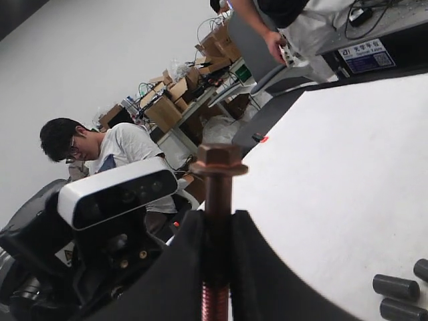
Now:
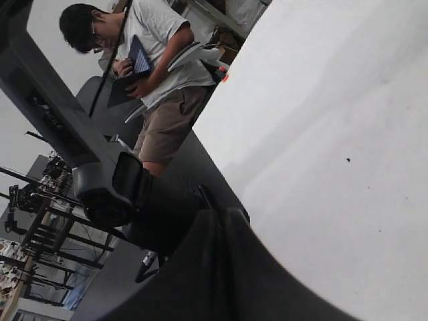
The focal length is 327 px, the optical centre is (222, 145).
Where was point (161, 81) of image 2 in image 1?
hidden
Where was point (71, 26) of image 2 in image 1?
[52, 135]
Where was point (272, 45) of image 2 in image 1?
hidden
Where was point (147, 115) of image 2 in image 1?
hidden
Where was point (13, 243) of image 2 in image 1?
out of view
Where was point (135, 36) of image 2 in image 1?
[111, 155]
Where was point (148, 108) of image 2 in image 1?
hidden
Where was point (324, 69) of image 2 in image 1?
hidden
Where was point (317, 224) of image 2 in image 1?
out of view
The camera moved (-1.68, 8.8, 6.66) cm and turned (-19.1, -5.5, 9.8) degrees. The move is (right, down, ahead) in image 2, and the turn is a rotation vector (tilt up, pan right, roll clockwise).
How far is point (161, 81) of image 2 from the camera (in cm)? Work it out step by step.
Match in image 1: hidden, so can't triangulate
Depth ≈ 139.8 cm
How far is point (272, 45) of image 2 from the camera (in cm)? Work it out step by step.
Match in image 1: hidden, so can't triangulate
Depth ≈ 56.4 cm
